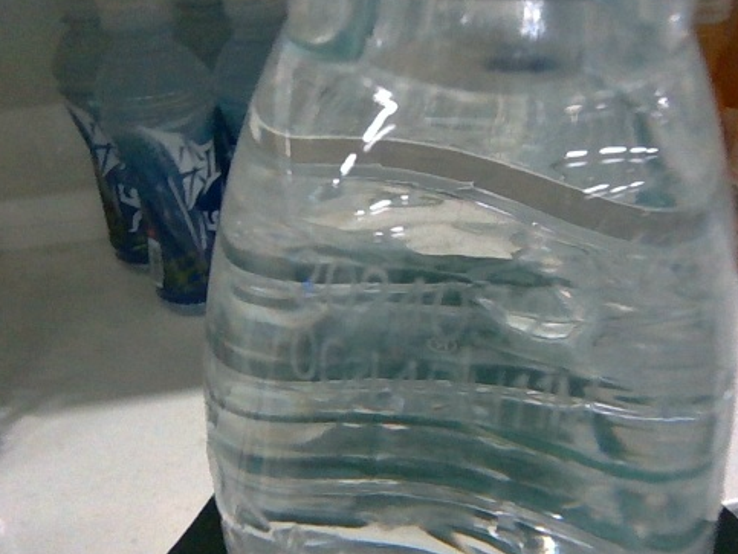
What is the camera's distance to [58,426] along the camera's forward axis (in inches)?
14.47

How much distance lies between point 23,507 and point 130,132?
0.216 meters

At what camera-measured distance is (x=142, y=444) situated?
35.4cm

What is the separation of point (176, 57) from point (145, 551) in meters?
0.271

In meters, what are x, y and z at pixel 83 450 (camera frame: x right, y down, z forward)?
(-0.164, 0.100, 0.351)

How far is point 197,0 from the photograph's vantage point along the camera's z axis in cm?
35.6

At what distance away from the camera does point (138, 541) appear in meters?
0.304

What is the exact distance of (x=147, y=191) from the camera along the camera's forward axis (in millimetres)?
381

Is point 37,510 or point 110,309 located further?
point 110,309

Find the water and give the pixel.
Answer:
(471, 312)

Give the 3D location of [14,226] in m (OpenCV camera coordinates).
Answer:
(-0.302, -0.043, 0.516)

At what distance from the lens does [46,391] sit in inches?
15.45

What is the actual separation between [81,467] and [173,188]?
17.1cm

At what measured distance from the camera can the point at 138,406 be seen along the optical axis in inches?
14.94

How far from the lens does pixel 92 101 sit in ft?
1.290

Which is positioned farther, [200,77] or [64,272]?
[64,272]

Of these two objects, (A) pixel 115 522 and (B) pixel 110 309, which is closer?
(A) pixel 115 522

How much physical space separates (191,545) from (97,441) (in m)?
0.328
